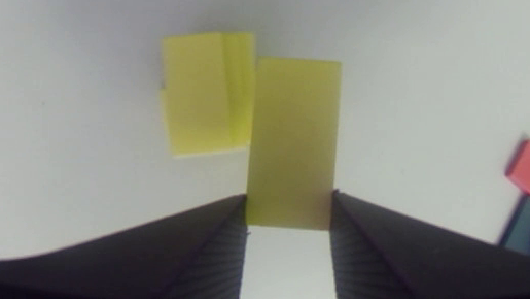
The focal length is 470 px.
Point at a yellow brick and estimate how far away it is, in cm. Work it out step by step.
Location: (295, 108)
Edge pixels: (287, 226), (299, 60)
Apparent size = √((299 − 287)² + (226 − 60)²) = 166 px
True size ≈ 4.7 cm
Depth = focal length × true size / apparent size = 470 × 4.7 / 166 = 13.3 cm
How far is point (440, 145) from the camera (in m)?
0.196
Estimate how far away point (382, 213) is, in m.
0.102
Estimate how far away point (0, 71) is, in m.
0.177
